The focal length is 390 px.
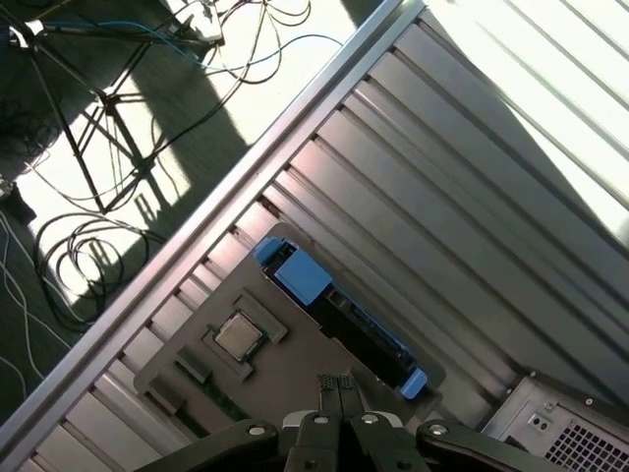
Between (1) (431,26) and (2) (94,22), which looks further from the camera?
(2) (94,22)

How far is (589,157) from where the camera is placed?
39.0 centimetres

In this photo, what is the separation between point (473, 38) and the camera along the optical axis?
1.283 feet

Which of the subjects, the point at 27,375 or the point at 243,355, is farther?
the point at 27,375

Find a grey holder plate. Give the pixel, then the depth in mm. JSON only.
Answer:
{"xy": [295, 370], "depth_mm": 361}

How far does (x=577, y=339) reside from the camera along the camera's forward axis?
38.1 centimetres

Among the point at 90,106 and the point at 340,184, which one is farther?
the point at 90,106

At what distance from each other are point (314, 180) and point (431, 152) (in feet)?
0.392

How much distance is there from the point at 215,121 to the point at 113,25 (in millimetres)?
427

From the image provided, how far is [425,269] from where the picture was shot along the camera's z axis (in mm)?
379

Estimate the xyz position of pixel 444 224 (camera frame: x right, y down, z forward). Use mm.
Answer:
(128, -16, 381)

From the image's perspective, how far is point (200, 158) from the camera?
4.009ft

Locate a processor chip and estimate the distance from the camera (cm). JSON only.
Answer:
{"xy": [239, 337], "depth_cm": 34.9}

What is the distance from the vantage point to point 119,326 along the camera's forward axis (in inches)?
14.46

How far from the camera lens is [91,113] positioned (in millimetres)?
1203

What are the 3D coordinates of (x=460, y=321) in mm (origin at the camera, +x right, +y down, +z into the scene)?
(142, 78, 378)

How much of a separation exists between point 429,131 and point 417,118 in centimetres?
1.8

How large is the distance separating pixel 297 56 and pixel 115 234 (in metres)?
0.804

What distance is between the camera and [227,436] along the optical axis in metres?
0.100

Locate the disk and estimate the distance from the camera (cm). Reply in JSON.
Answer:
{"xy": [339, 307], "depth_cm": 22.0}
